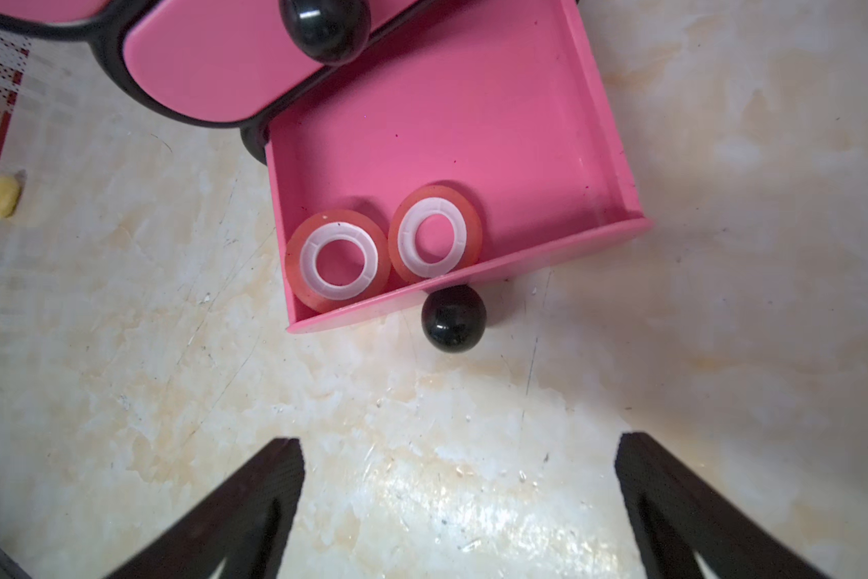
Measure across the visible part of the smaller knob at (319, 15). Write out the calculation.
Real size: about 3.1 cm
Edge pixels: (281, 15), (369, 15)
Size in the image = 369 - 281 = 88 px
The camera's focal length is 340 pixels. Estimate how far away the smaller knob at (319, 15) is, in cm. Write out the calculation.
Depth = focal length * real size / size in the image = 340 * 3.1 / 88 = 12.0 cm
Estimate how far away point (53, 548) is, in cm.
29.2
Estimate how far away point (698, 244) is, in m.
0.15
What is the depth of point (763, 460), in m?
0.14
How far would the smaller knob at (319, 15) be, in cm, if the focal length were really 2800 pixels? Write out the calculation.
Depth = focal length * real size / size in the image = 2800 * 3.1 / 88 = 98.6 cm
